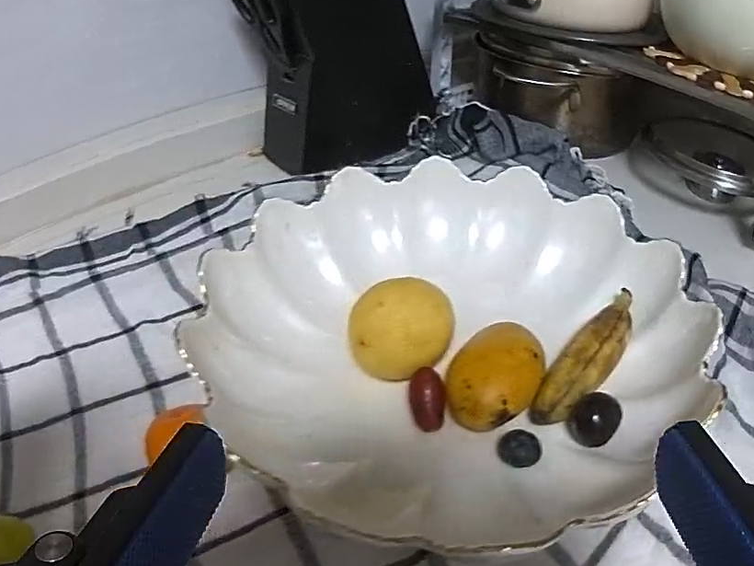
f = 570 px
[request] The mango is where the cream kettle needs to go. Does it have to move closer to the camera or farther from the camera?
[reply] closer
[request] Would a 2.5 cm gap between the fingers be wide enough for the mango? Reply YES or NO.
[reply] NO.
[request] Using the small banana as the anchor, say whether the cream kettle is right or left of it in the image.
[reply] right
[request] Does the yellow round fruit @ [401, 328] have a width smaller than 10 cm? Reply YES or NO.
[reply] YES.
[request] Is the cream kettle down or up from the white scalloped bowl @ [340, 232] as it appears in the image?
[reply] up
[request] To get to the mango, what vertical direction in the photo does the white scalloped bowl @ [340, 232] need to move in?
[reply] down
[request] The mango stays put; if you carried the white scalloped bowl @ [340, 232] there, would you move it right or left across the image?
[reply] right
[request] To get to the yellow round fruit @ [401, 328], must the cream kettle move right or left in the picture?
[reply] left
